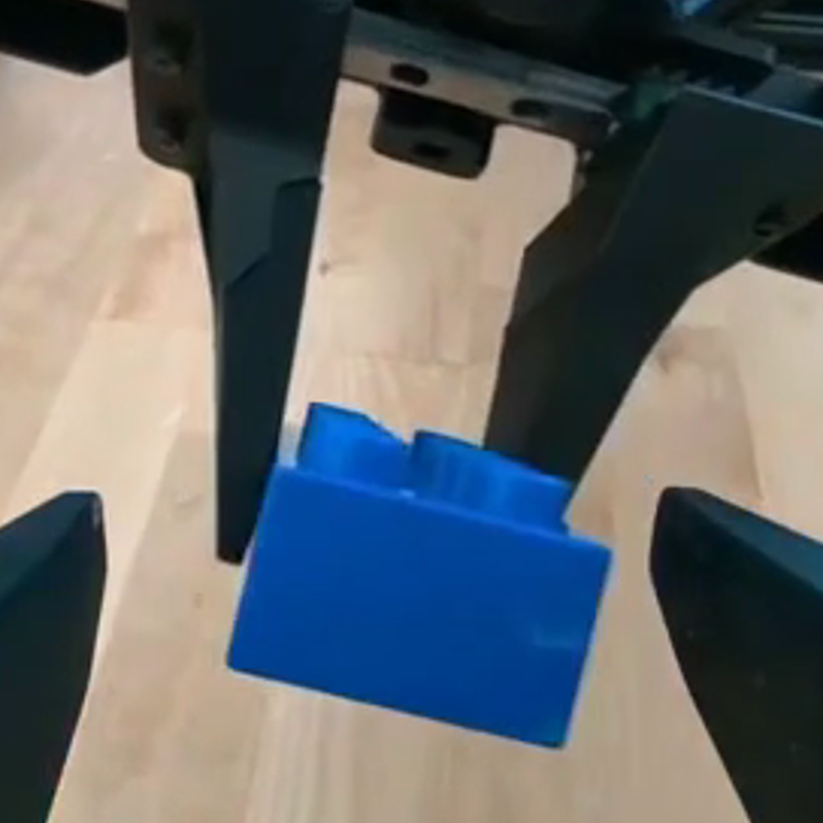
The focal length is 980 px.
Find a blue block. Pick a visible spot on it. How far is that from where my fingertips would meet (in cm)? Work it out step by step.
Where the fingertips would meet: pixel (381, 546), depth: about 11.0 cm
Blue block: pixel (425, 579), depth: about 9.5 cm
Ahead = object depth - fingertip depth = 9.5 - 11.0 = -1.5 cm
Right of the fingertips: about 0.3 cm
Down from the fingertips: about 0.1 cm
Straight-line distance = sqrt(ahead^2 + right^2 + down^2) = sqrt((-1.5)^2 + 0.3^2 + 0.1^2) = 1.5 cm
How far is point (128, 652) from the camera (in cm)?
27.1
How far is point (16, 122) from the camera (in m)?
0.465
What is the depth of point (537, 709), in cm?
9.5
